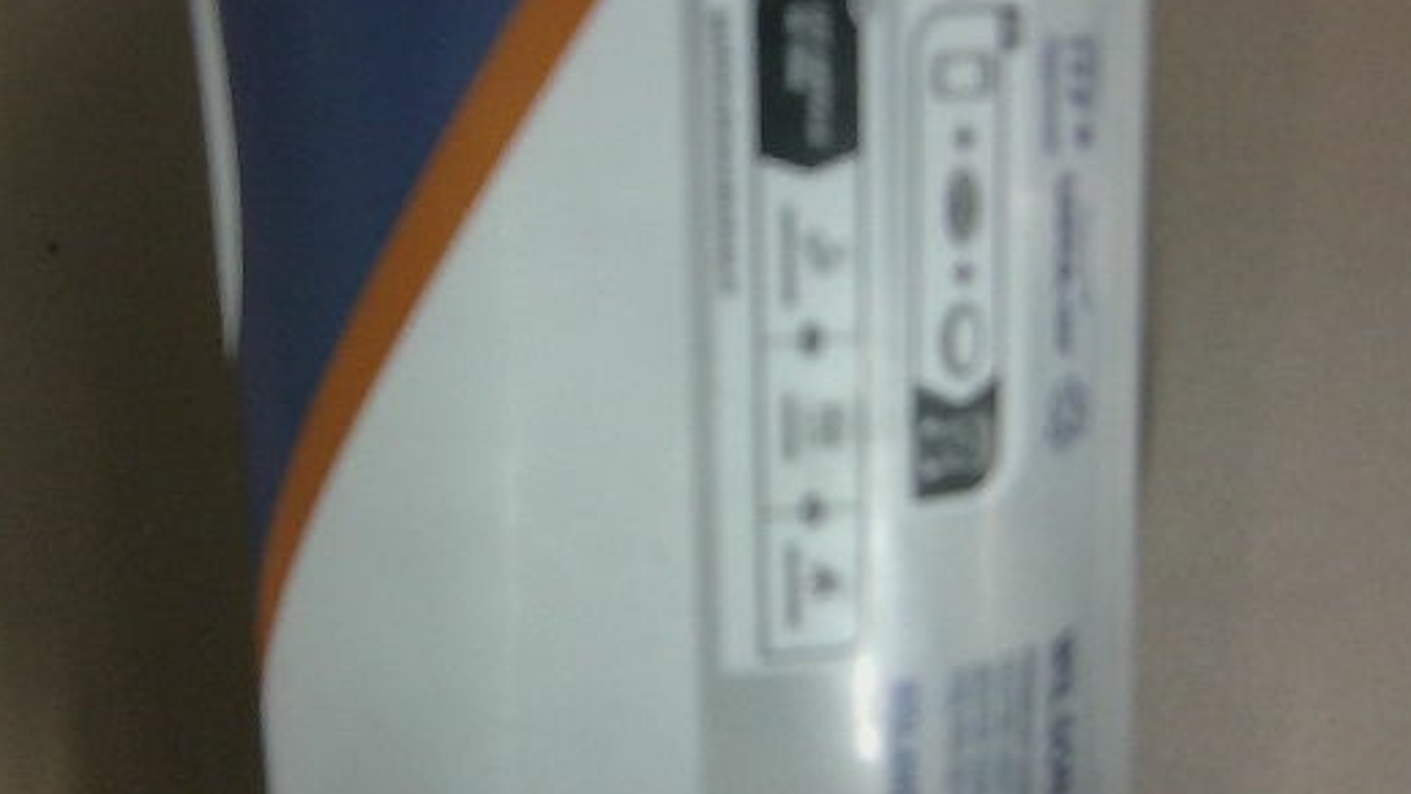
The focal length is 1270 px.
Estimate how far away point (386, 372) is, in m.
0.080
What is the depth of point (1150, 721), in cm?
15.9
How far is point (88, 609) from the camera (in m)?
0.150
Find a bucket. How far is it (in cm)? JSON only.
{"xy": [670, 17], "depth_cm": 7.2}
